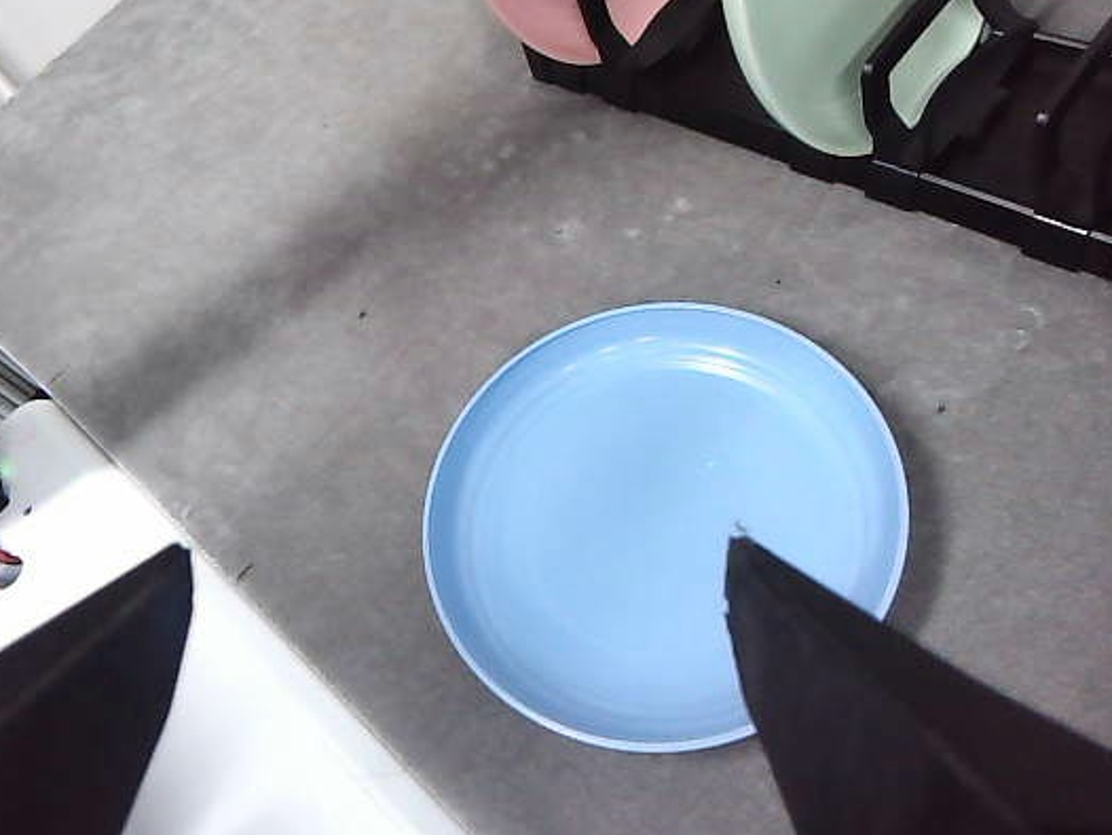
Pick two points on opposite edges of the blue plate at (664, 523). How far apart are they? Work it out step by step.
Actual size ≈ 19.8 cm
Edge pixels: (482, 679), (837, 363)
Apparent size = sqrt((837 - 482)^2 + (679 - 363)^2) = 475 px
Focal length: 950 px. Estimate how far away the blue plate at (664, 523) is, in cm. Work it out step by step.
Depth = focal length * actual size / apparent size = 950 * 19.8 / 475 = 39.6 cm
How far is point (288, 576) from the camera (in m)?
0.469
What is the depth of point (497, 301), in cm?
52.2
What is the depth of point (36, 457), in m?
0.576
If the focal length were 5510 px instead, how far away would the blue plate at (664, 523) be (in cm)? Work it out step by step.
Depth = focal length * actual size / apparent size = 5510 * 19.8 / 475 = 229.7 cm
